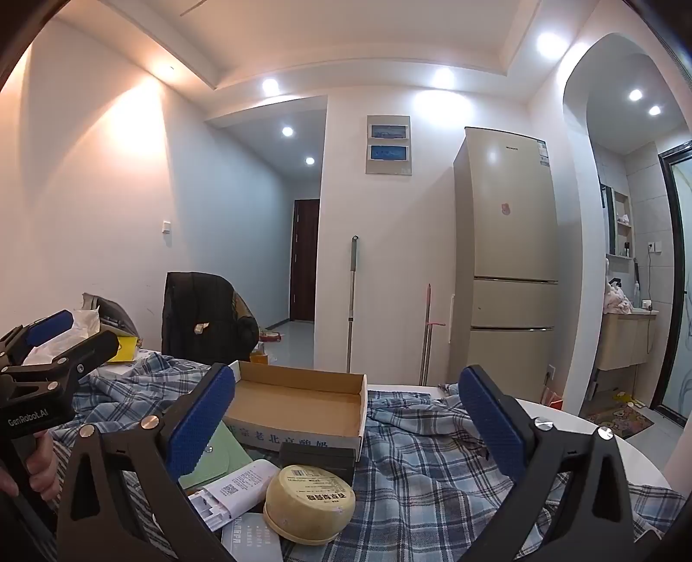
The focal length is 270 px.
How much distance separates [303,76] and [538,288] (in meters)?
2.16

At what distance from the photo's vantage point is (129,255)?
4.652 ft

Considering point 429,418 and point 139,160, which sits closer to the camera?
point 429,418

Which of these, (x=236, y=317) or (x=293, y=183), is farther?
(x=293, y=183)

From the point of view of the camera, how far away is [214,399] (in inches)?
3.32

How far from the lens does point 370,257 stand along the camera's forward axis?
5.726 feet

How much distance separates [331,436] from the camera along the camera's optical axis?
255mm

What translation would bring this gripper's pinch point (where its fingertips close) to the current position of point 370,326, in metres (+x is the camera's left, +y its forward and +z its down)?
(-0.173, 1.624, 0.217)

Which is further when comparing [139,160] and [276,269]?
[276,269]

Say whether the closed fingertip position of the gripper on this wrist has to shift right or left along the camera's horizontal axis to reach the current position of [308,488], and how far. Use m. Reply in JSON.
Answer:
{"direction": "left", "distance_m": 0.029}

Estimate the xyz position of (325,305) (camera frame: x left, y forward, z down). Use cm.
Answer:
(12.8, 180.8, 11.5)

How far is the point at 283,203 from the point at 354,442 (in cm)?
428.3

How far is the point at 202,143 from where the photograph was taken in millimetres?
2020

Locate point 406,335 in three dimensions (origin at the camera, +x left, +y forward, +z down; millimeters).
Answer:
(-407, 1710, 309)

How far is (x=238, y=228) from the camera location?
9.531 feet

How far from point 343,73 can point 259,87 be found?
718 millimetres

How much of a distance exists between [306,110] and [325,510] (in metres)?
2.58

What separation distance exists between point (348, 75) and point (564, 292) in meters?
2.17

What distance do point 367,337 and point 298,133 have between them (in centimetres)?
229.9

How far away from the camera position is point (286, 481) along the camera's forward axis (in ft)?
0.54

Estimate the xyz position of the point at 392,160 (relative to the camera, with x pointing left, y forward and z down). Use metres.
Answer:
(-0.332, 1.679, -0.889)

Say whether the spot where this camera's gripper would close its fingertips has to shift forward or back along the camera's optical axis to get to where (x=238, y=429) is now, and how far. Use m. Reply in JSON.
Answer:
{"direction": "forward", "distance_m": 0.135}

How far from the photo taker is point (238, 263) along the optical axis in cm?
299.8

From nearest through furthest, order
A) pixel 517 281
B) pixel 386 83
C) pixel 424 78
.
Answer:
pixel 517 281, pixel 424 78, pixel 386 83

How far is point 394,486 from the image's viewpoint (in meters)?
0.22

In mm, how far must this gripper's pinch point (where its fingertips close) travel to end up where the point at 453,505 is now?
209

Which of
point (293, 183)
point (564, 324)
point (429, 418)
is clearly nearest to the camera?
point (429, 418)
